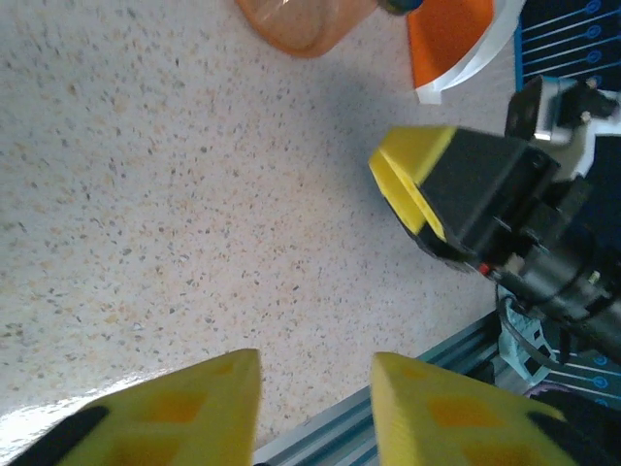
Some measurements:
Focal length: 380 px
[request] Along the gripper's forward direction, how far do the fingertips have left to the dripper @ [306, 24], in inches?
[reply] approximately 9.4 inches
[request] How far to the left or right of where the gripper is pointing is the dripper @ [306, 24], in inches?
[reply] left: 0.3 inches
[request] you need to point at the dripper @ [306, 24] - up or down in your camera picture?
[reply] up
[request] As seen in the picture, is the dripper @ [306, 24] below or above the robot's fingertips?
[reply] above
